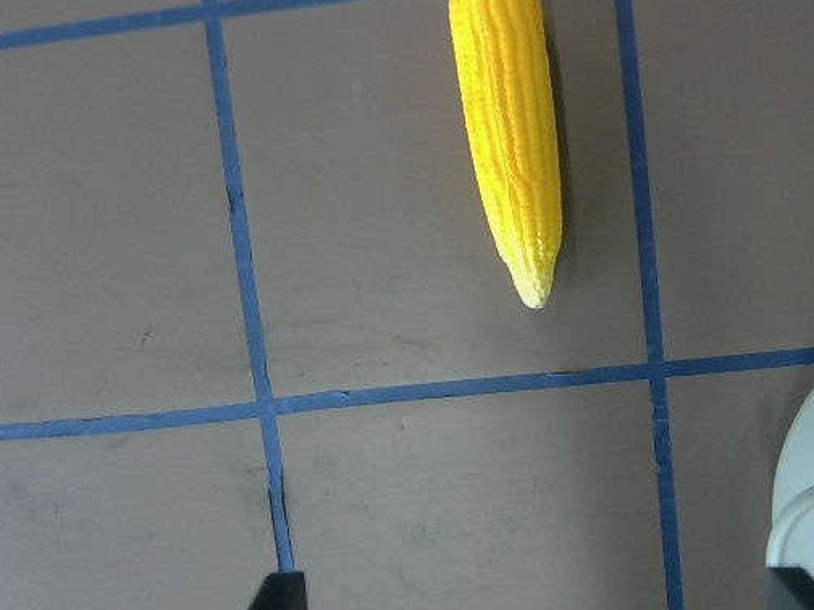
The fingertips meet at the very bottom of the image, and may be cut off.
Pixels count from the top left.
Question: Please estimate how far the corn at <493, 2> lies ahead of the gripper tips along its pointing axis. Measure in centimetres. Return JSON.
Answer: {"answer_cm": 25.9}

